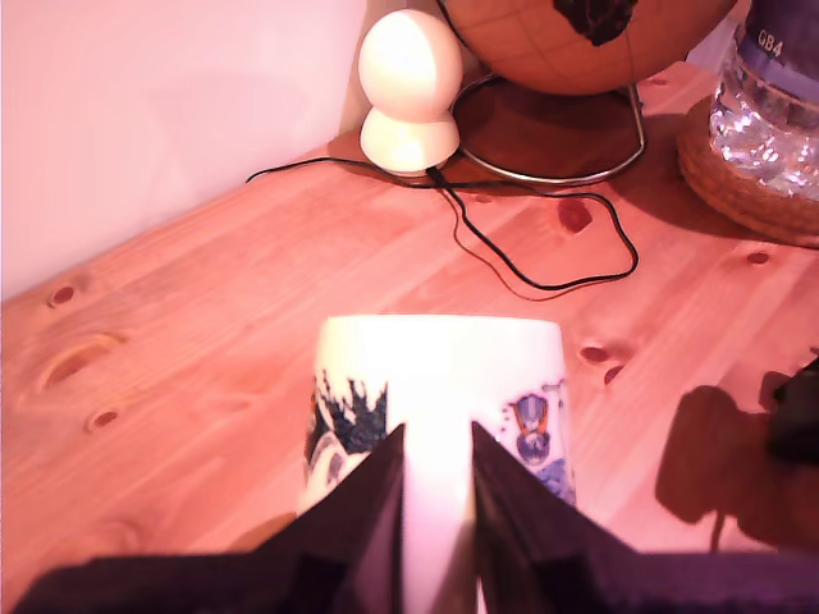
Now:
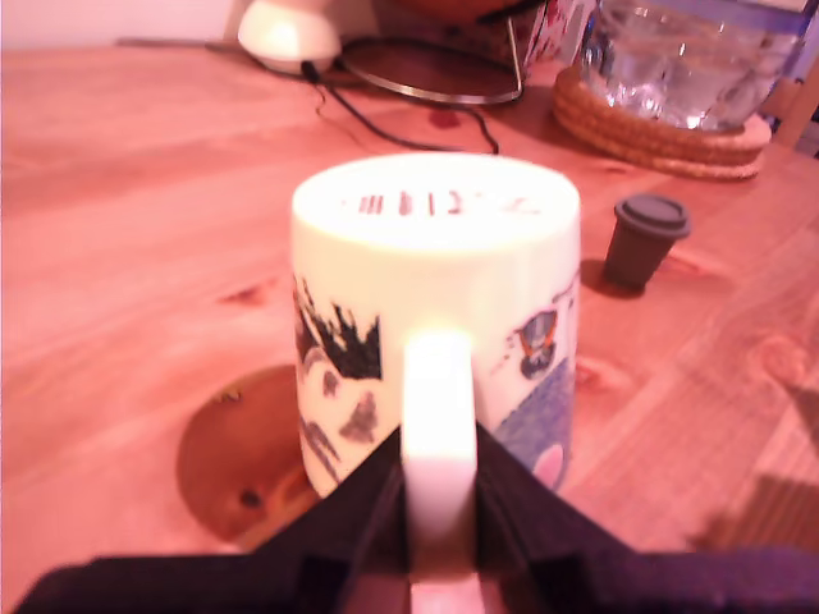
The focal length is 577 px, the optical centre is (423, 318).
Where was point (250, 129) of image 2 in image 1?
[406, 289]
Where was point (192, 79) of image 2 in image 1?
[338, 221]
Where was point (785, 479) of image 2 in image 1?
out of view
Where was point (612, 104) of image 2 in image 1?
[751, 181]
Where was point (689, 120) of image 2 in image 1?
out of view
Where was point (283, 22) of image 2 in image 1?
[407, 137]
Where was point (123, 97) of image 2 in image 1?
[291, 270]
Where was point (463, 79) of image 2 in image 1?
[580, 136]
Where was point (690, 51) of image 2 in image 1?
out of view
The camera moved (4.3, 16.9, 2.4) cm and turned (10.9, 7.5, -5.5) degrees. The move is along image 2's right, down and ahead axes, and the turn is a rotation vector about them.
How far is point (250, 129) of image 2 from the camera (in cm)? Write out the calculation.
Match in image 1: (406, 289)
Lens distortion: small
With the camera's turn undone = (406, 289) rotated by (-10.9, -7.5, 5.5) degrees = (327, 394)
Parallax in y = 394 - 129 = 265 px
Pixels from centre = 394 - 318 = 76 px
Depth = (focal length · move down - pixels from centre · move ahead) / parallax = (577 · 16.9 - 76 · 2.4) / 265 = (9751.3 - 182.4) / 265 = 9568.9 / 265 = 36.1 cm
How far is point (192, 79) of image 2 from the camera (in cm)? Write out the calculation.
Match in image 1: (338, 221)
Lens distortion: small
With the camera's turn undone = (338, 221) rotated by (-10.9, -7.5, 5.5) degrees = (265, 319)
Parallax in y = 319 - 79 = 240 px
Pixels from centre = 319 - 318 = 1 px
Depth = (focal length · move down - pixels from centre · move ahead) / parallax = (577 · 16.9 - 1 · 2.4) / 240 = (9751.3 - 2.4) / 240 = 9748.9 / 240 = 40.6 cm
